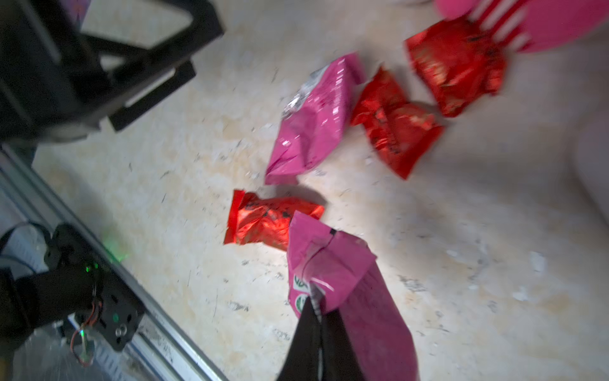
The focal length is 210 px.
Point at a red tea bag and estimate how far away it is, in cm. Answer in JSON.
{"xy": [402, 129], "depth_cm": 18.5}
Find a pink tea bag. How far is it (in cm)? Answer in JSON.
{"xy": [318, 111], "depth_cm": 19.3}
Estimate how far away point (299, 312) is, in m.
0.08
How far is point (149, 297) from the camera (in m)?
0.29
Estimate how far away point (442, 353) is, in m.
0.20
